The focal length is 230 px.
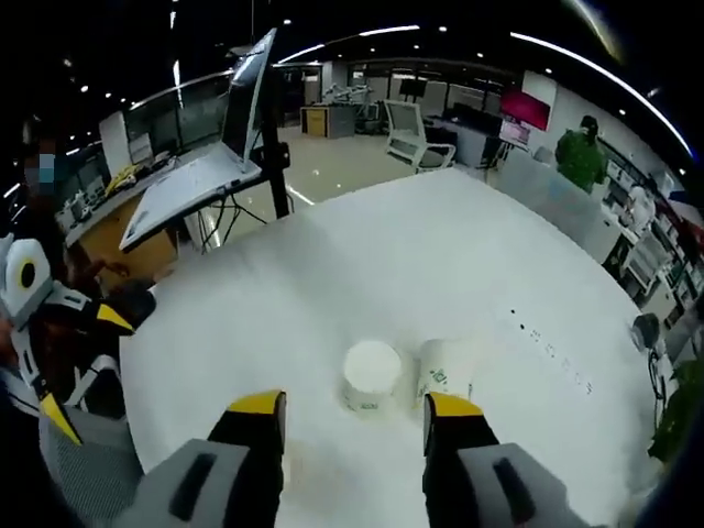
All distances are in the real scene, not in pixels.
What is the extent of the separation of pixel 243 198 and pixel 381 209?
6.996 ft

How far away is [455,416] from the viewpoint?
83 mm

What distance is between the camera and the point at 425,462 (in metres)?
0.185

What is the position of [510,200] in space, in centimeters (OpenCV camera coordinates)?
(58.3, -29.6, 67.0)

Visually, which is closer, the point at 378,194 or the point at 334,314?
the point at 334,314

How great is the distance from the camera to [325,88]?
13.009 ft

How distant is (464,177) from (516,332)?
2.313 feet

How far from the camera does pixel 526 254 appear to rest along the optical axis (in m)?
0.446

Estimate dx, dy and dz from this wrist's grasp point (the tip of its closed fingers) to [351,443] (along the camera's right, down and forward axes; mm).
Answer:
(-13, 120, 76)

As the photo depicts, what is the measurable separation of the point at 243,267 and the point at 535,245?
0.701 metres

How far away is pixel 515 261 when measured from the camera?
1.394 ft

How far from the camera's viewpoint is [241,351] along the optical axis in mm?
275

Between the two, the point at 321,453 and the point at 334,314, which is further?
the point at 334,314

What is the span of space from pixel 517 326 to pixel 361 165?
9.810ft

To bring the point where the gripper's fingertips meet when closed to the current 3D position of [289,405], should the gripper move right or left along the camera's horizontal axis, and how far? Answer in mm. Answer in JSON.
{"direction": "left", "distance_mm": 84}

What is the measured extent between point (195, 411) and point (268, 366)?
12.4cm

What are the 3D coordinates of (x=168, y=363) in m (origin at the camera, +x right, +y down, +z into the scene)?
(-0.273, 0.123, 0.245)

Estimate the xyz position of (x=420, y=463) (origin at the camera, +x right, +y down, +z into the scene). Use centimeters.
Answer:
(7.3, 19.8, 18.4)

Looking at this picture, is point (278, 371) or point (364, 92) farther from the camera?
point (364, 92)

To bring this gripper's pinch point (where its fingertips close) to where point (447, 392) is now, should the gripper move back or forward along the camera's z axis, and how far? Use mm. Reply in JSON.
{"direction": "forward", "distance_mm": 65}

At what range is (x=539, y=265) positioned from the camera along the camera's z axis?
1.382ft

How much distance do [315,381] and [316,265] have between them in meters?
0.201

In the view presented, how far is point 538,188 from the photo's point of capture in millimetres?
597

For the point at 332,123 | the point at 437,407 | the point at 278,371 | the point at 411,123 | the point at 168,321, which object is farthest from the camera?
the point at 332,123

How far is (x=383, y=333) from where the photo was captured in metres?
0.303

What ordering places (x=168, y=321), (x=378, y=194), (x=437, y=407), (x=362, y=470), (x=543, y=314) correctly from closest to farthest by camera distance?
(x=437, y=407), (x=362, y=470), (x=168, y=321), (x=543, y=314), (x=378, y=194)

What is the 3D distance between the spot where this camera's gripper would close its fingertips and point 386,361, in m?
0.067
